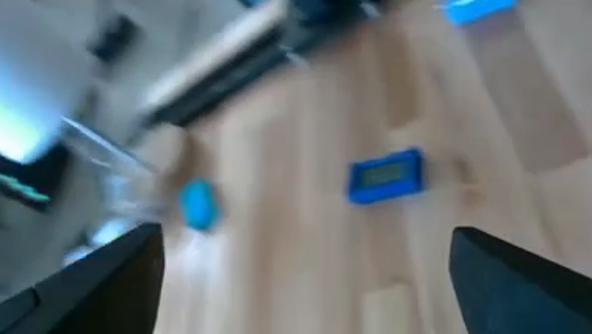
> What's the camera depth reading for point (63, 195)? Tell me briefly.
The photo places point (63, 195) at a depth of 131.4 inches.
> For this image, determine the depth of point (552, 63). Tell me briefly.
The distance between the lens and point (552, 63) is 15.3 inches.
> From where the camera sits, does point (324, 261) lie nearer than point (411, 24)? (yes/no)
yes
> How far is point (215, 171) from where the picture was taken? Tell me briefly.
By my estimate, point (215, 171) is 24.5 inches from the camera.
